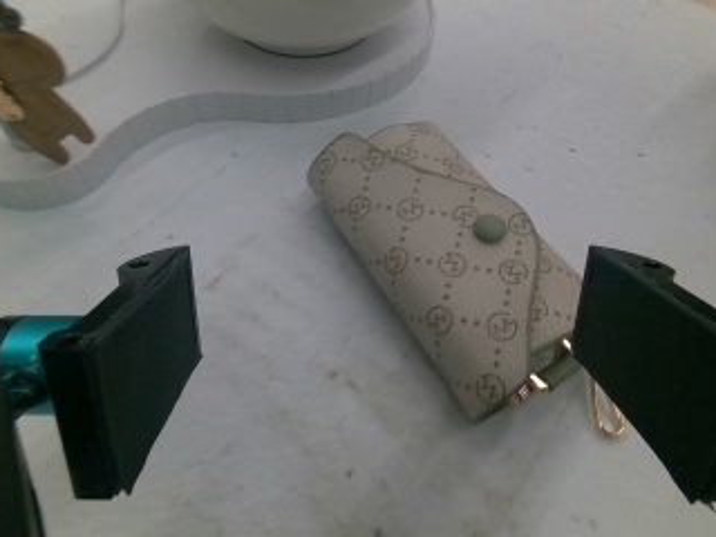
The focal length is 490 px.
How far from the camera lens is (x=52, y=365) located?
6.4cm

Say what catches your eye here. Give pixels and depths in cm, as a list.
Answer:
- hanging brown key fob (25, 77): 15.1 cm
- white stand (238, 101): 21.6 cm
- beige monogram key pouch (444, 262): 15.2 cm

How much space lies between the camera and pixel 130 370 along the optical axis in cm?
7.5

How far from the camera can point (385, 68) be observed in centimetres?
23.3

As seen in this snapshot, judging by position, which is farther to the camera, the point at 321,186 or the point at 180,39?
the point at 180,39

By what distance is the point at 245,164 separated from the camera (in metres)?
0.208

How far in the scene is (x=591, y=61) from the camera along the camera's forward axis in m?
0.273

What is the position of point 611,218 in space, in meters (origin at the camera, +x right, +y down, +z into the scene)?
(0.107, -0.021, 0.208)

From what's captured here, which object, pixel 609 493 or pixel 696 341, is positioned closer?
pixel 696 341

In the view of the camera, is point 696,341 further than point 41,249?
No

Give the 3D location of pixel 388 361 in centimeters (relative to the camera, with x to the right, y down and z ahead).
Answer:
(1.0, 3.1, 16.3)

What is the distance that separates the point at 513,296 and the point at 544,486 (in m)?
0.058

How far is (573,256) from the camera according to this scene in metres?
0.195

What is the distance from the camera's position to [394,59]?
9.34 inches

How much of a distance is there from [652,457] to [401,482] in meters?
0.080

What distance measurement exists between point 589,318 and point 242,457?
10.2 centimetres

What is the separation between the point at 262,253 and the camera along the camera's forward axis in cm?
18.3
